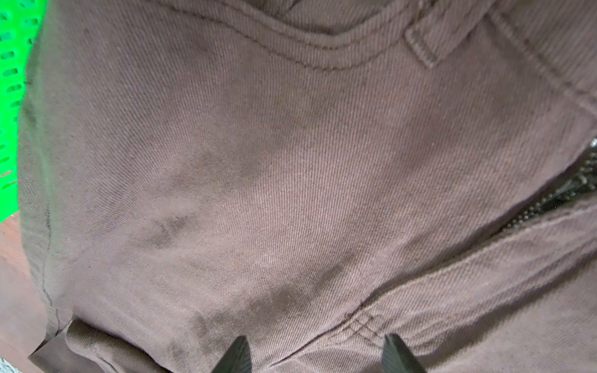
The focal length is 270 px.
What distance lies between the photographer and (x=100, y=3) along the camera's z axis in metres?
0.113

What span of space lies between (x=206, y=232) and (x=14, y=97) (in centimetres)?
10.5

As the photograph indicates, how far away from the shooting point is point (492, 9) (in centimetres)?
8.0

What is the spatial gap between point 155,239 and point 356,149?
159 mm

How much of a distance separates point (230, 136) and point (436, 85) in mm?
94

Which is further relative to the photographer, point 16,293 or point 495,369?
point 16,293

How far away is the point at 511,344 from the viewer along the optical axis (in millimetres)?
125

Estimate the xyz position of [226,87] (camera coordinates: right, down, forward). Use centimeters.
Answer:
(-3.2, -4.2, 12.7)

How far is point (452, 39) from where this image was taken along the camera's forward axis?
87 mm

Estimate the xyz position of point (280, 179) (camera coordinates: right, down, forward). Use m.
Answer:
(-0.009, -0.003, 0.137)

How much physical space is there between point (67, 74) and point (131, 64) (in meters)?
0.032

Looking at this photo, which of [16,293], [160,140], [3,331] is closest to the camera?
[160,140]

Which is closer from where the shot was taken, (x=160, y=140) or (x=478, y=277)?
(x=478, y=277)

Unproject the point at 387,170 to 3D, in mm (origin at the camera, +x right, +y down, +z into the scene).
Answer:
(38, -7, 115)

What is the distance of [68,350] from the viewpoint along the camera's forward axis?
15.28 inches

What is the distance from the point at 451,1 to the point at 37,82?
0.577ft

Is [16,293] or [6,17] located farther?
[16,293]

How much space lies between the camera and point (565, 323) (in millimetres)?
109

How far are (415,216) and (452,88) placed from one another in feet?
0.168

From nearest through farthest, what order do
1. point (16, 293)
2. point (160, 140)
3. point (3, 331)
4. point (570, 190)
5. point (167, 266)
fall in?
point (570, 190)
point (160, 140)
point (167, 266)
point (16, 293)
point (3, 331)

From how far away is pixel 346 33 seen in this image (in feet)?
0.326

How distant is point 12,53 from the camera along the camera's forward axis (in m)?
0.127

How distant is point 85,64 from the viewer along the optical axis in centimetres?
12.6
